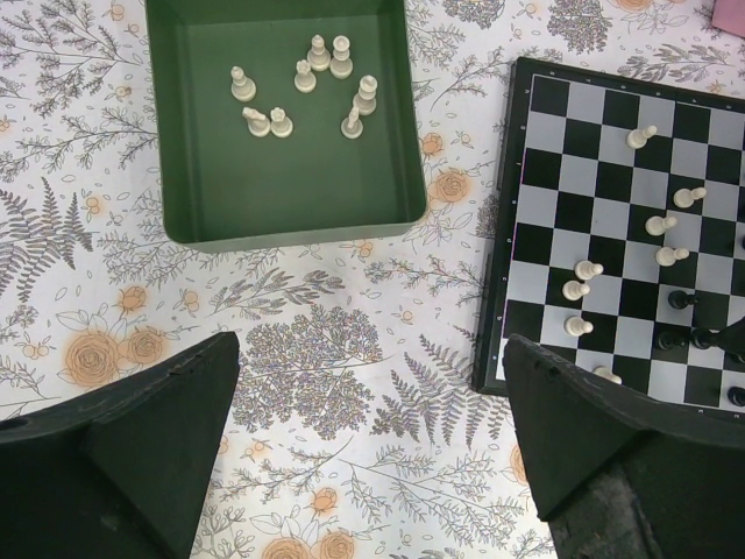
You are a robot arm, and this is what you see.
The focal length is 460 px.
Of the black pawn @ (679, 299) and the floral cloth @ (363, 451), the object with the smaller distance to the gripper's fingertips is the floral cloth.
Since the floral cloth @ (363, 451) won't move, the green tray @ (241, 191) must go to the right in the image to meet it.
Horizontal move in the image needed to bring the floral cloth @ (363, 451) to the chessboard @ (580, 195): right.
